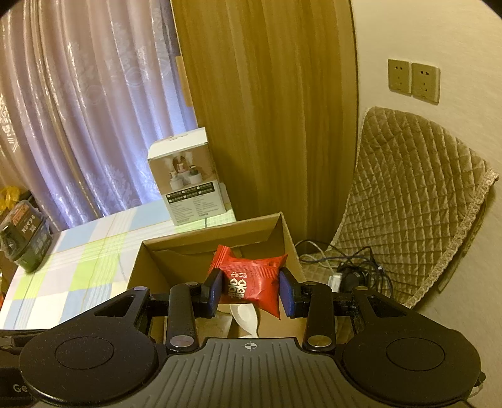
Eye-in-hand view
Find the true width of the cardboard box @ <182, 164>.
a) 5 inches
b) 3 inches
a
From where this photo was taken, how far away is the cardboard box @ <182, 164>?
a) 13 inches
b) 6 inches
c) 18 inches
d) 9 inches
c
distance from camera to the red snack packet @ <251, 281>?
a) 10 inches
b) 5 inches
b
